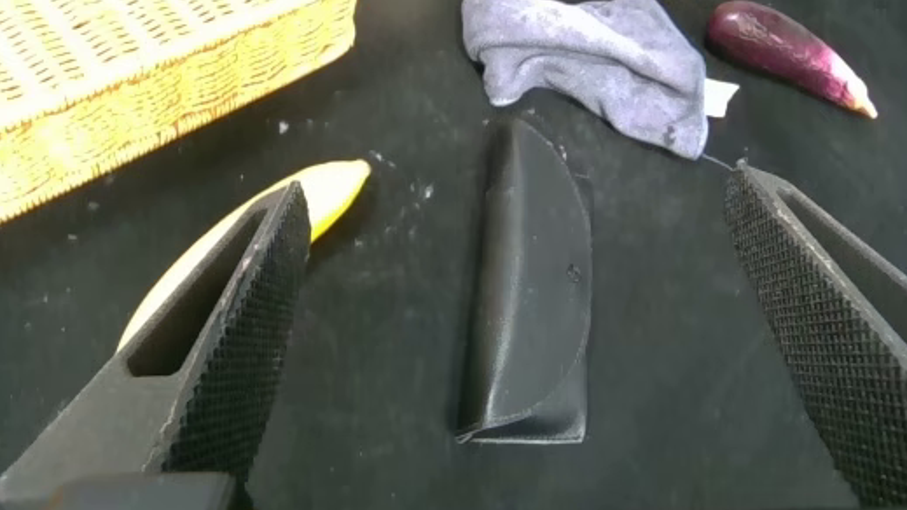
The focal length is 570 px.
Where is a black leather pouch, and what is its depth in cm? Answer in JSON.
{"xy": [523, 406], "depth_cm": 26.3}
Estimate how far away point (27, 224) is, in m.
0.264
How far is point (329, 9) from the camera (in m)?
0.316
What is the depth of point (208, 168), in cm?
30.0
